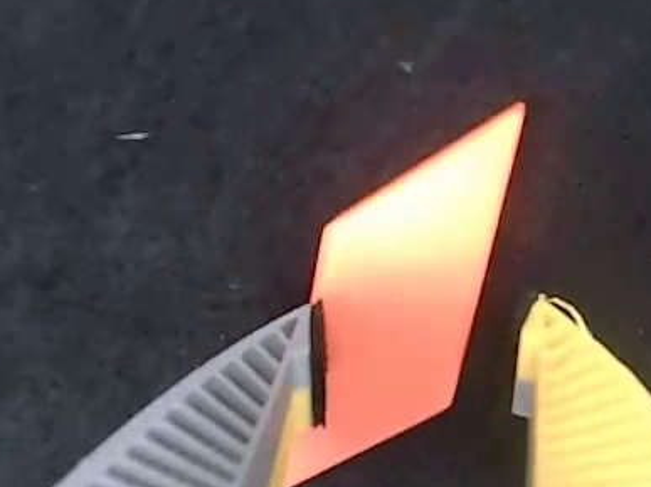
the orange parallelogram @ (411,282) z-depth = 0.119 m
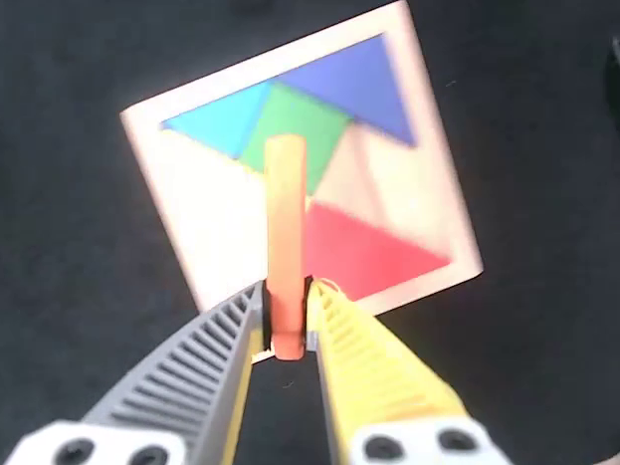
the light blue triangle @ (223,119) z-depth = 0.186 m
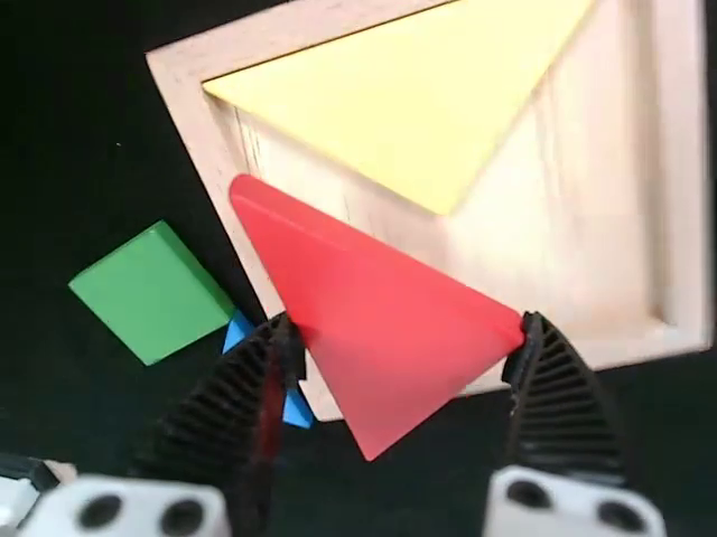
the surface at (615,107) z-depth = 0.131 m
